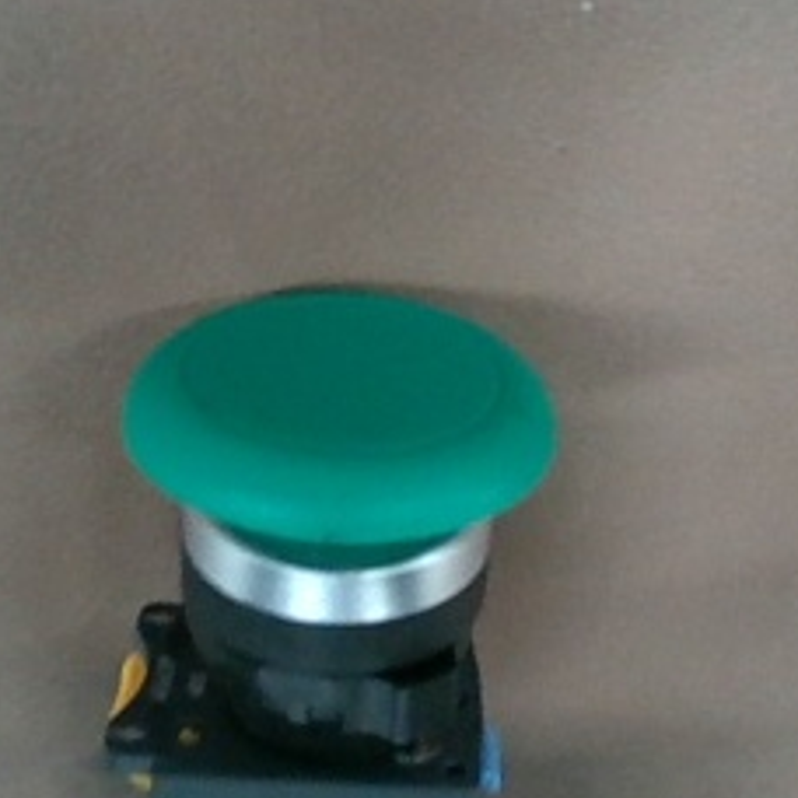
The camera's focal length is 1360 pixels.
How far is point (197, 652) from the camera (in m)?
0.14
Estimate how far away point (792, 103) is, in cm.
13.0
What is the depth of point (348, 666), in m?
0.12
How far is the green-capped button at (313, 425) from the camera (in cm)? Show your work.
Real size: about 3.8 cm
Edge pixels: (124, 425), (554, 425)
Size in pixels = 554 - 124 = 430 px
Distance from the camera = focal length * real size / size in pixels = 1360 * 3.8 / 430 = 12.0 cm
